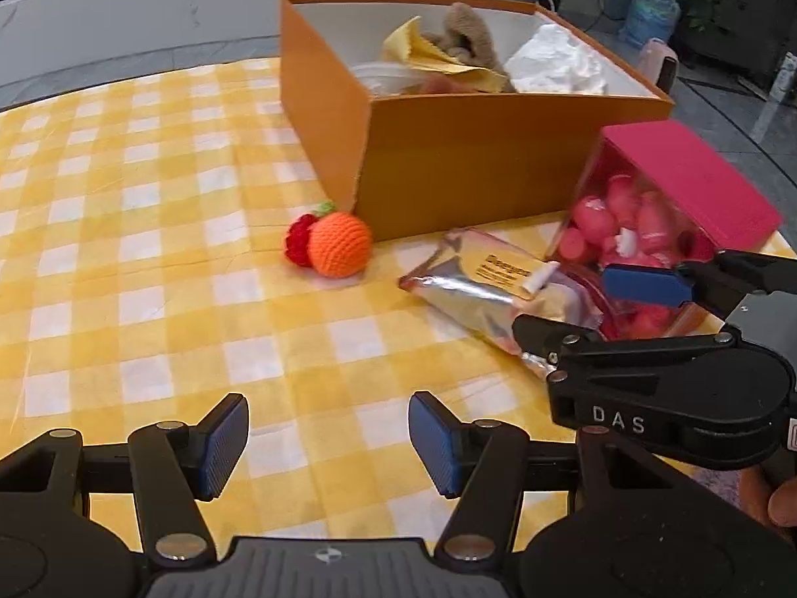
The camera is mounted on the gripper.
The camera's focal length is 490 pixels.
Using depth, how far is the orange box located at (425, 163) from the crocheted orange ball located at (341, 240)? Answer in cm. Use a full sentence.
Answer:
Measured in 3D, the distance from the orange box located at (425, 163) to the crocheted orange ball located at (341, 240) is 7.3 centimeters.
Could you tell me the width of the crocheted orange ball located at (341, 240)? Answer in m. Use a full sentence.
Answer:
A grasp on the crocheted orange ball located at (341, 240) requires a jaw opening of about 0.039 meters.
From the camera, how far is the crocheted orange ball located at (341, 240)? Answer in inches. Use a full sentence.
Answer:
From where the picture was taken, the crocheted orange ball located at (341, 240) is about 11.6 inches away.
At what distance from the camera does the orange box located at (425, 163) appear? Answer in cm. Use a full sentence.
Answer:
The camera is separated from the orange box located at (425, 163) by 30.0 centimeters.
